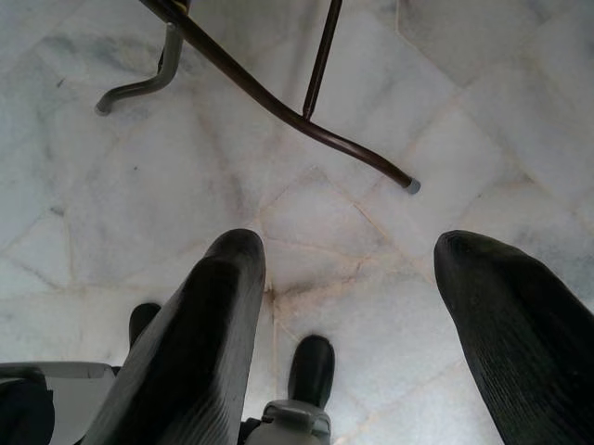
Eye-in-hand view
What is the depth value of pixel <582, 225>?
Around 64.6 cm.
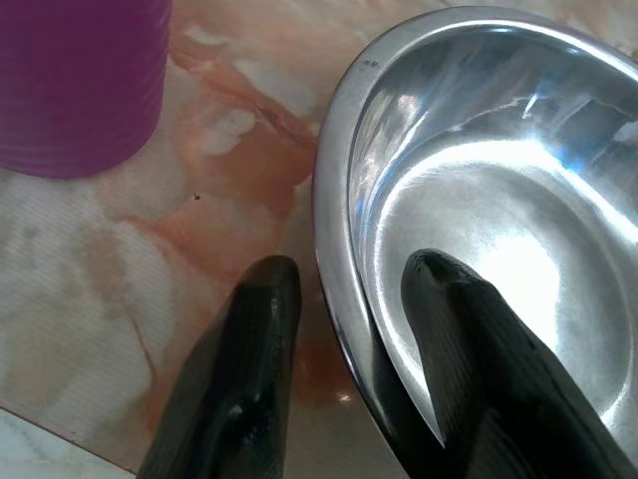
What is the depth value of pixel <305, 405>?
Around 11.3 cm.
